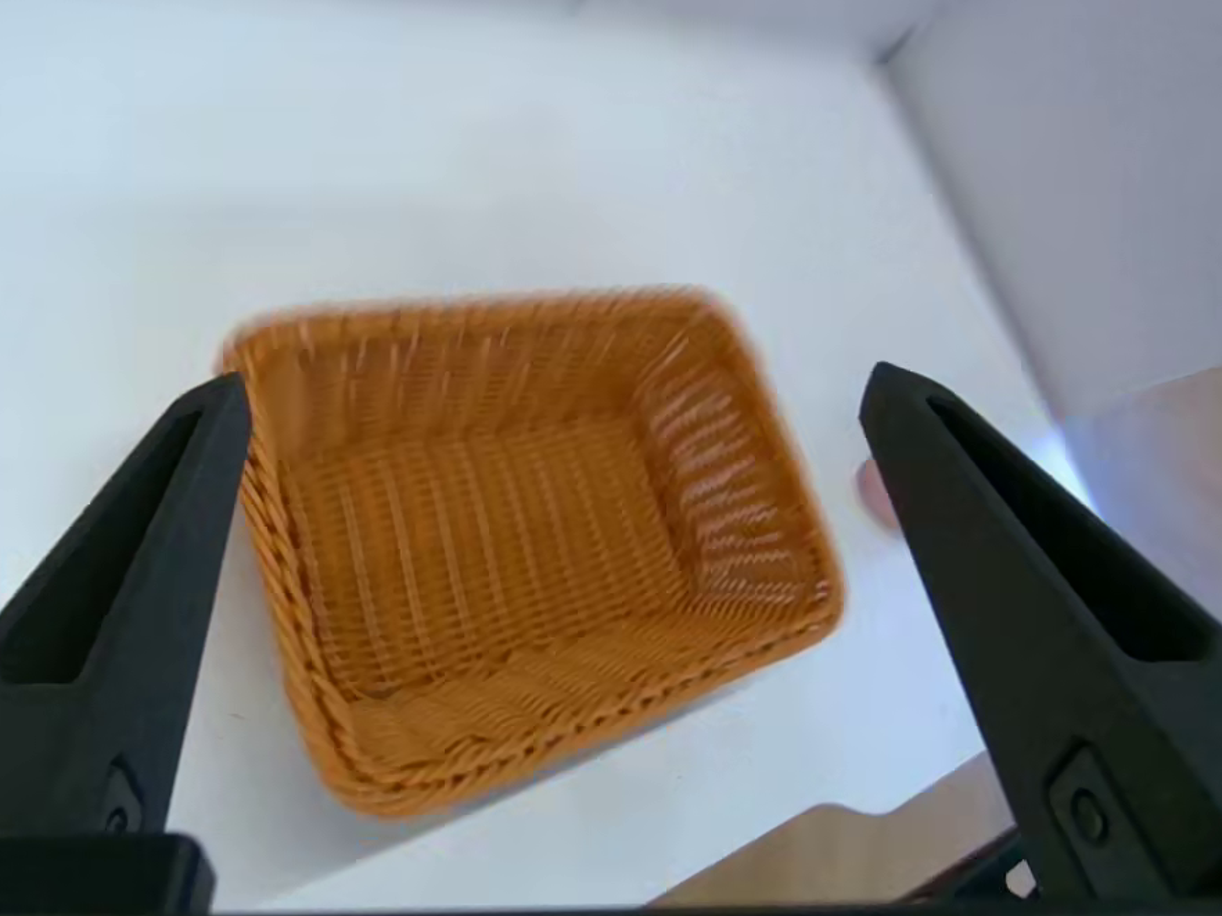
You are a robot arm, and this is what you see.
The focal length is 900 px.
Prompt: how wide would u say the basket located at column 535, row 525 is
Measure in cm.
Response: About 19.3 centimeters

